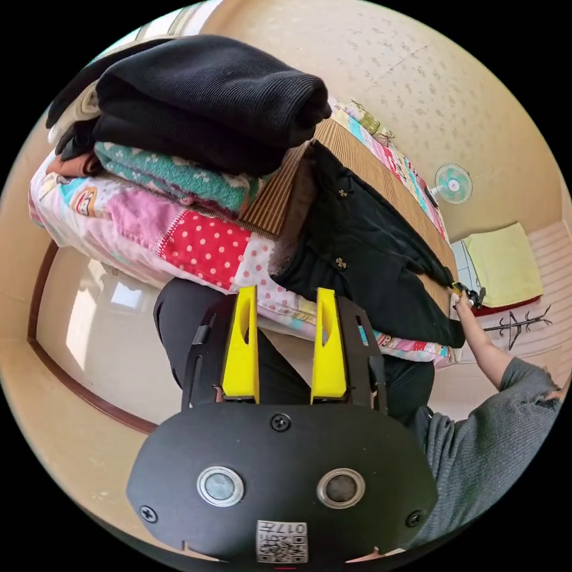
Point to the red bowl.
This photo doesn't show any red bowl.
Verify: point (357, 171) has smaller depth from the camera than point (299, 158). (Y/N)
N
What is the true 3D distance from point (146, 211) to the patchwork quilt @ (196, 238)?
~11.3 centimeters
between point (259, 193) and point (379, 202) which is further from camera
point (379, 202)
